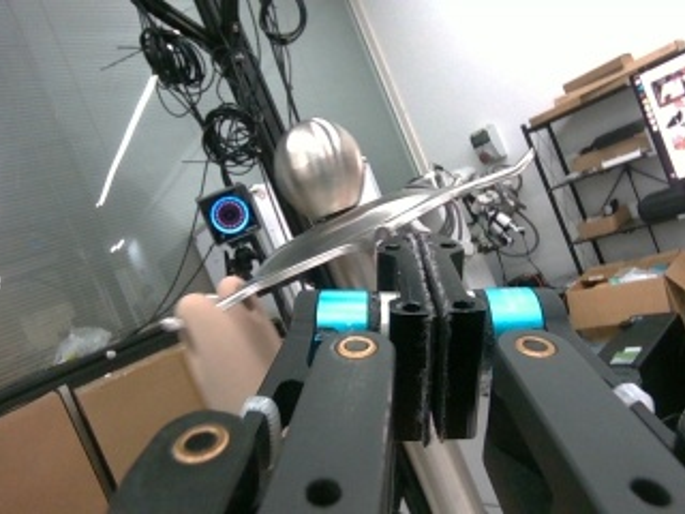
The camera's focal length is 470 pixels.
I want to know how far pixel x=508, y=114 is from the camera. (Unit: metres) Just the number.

3.025

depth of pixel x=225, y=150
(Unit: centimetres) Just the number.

129.6

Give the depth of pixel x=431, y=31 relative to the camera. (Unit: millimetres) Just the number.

3280

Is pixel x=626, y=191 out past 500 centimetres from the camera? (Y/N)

N

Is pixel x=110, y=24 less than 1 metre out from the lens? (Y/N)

N

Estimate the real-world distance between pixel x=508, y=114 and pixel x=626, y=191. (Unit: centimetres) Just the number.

88.6

